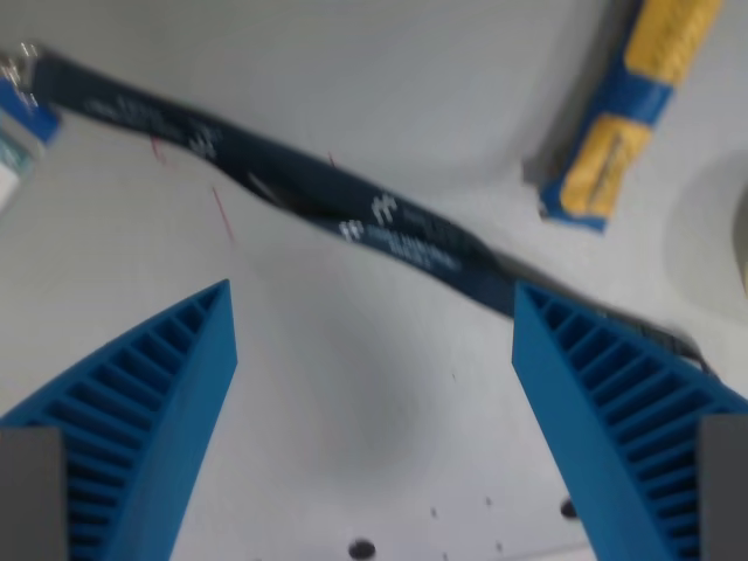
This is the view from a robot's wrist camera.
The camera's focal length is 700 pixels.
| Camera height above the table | 36.7 cm. |
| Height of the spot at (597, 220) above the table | 2.3 cm. |
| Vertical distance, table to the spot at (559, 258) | 0.0 cm. |
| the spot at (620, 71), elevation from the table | 2.1 cm. |
